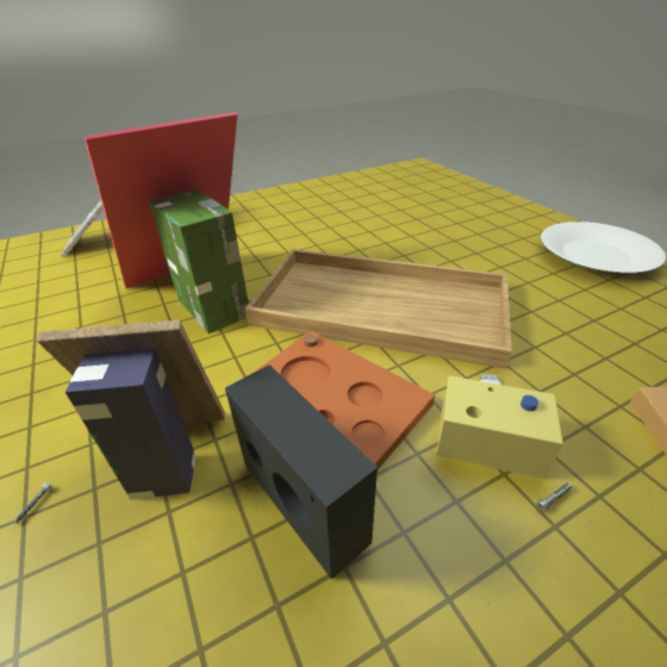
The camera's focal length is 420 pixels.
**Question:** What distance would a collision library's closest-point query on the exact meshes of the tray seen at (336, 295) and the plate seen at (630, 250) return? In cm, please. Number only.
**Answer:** 9.9

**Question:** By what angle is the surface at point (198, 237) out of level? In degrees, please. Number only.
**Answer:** 90

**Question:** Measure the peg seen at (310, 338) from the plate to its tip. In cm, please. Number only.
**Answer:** 0.6

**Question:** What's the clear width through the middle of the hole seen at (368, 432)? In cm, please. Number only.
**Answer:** 2.6

